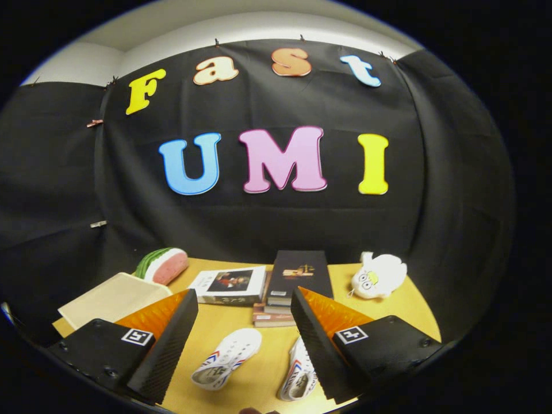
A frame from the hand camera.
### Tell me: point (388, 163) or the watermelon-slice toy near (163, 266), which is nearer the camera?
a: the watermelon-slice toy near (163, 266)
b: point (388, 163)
a

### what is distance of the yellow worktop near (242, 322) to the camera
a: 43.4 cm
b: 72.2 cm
a

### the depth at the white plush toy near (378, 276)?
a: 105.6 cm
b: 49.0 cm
b

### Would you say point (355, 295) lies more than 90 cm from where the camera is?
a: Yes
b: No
b

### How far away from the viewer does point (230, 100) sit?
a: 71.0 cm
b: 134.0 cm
a

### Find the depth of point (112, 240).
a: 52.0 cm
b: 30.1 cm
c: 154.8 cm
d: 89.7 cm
d

